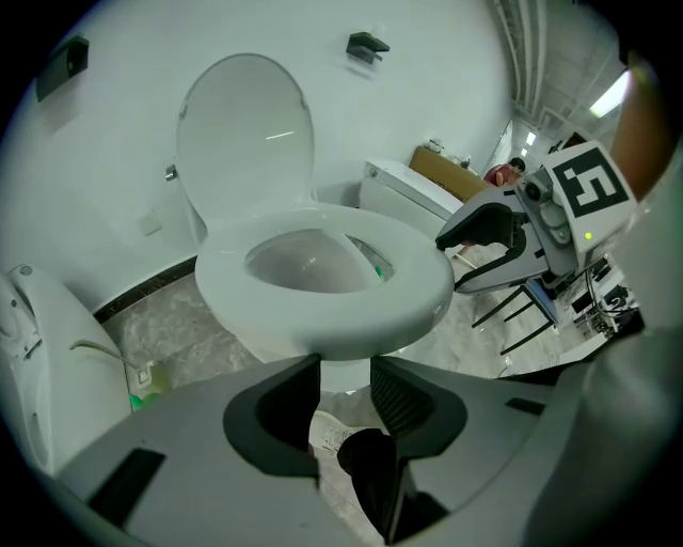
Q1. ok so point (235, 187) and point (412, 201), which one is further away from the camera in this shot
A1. point (412, 201)

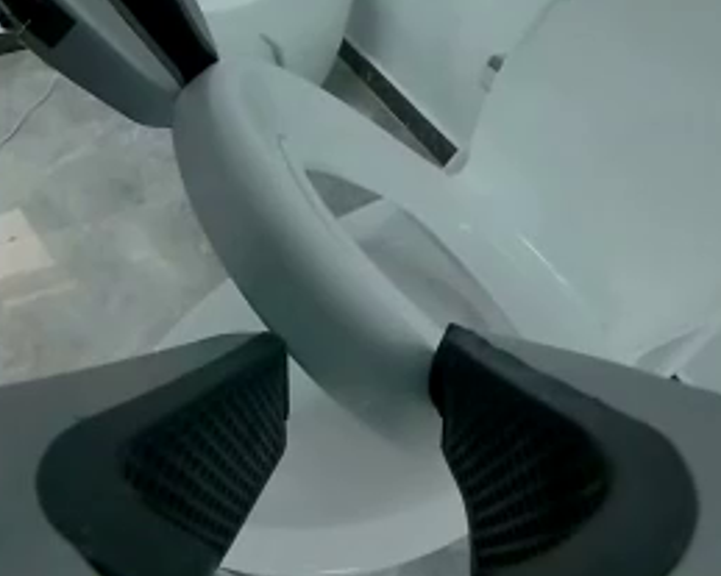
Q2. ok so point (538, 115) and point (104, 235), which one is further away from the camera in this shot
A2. point (104, 235)

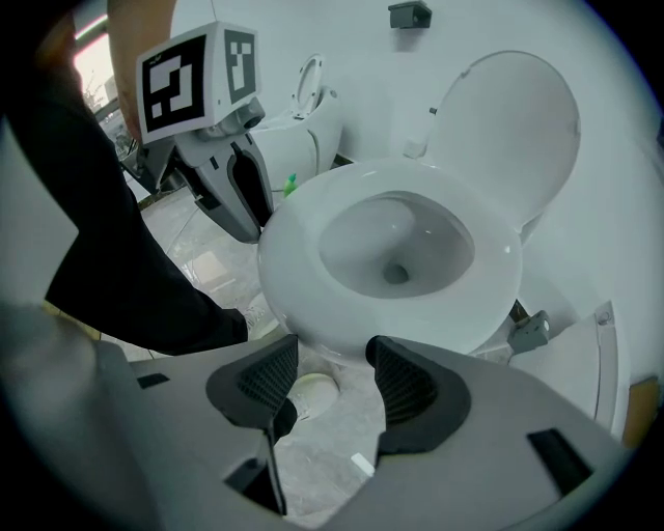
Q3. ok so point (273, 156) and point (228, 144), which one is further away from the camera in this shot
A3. point (273, 156)

